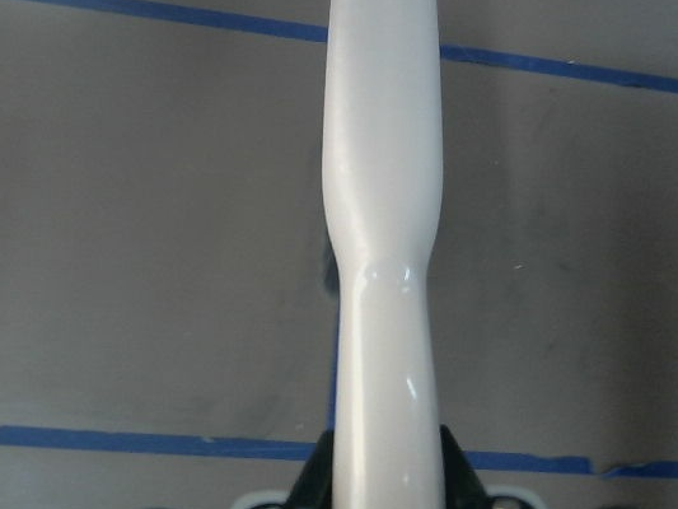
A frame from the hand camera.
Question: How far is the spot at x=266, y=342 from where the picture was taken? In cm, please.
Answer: It's 32.5 centimetres away.

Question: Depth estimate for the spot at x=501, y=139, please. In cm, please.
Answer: Maybe 35.7 centimetres.

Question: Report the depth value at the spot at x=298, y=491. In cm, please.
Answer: 12.3 centimetres, roughly.

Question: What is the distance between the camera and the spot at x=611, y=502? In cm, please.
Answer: The camera is 34.4 centimetres from the spot at x=611, y=502.

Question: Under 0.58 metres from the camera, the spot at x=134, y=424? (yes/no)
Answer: Yes.

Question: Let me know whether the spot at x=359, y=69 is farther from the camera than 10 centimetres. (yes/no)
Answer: Yes.

